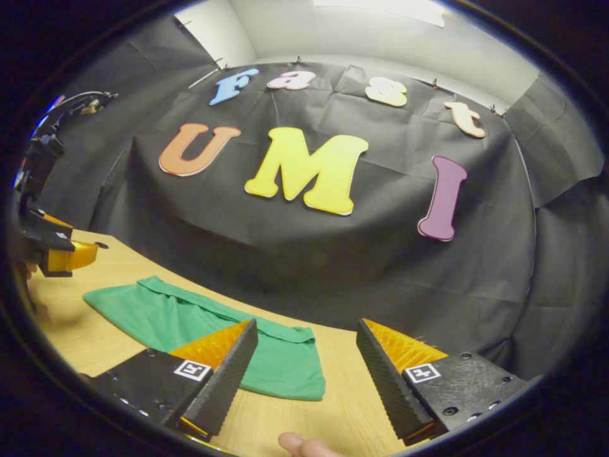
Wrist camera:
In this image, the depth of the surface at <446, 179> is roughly 53.3 cm.
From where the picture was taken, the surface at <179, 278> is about 51.9 cm away.
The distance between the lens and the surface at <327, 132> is 64.0 cm.
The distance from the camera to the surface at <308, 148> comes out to 63.2 cm.
